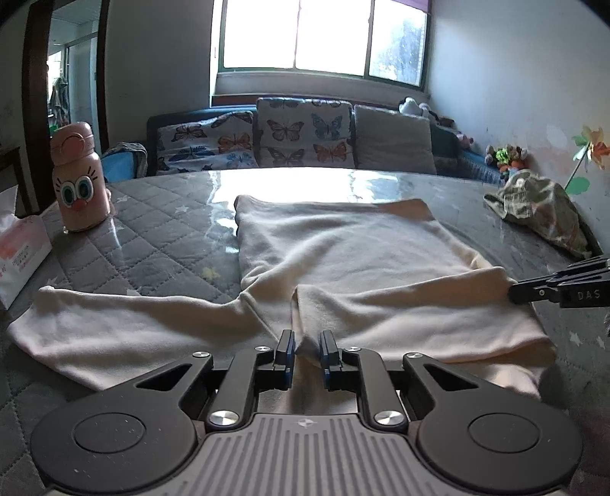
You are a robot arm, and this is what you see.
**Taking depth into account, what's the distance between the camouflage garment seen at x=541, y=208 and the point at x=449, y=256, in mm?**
roughly 336 mm

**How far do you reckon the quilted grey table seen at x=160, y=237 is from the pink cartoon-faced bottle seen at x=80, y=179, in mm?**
roughly 155 mm

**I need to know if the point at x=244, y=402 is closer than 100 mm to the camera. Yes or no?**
yes

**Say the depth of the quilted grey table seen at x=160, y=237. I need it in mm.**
Roughly 313 mm from the viewpoint.

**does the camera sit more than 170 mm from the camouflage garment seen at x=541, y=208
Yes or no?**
yes

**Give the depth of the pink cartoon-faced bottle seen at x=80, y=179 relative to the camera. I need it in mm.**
Roughly 277 mm.

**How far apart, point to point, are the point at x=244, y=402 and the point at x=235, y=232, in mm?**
About 283 mm.

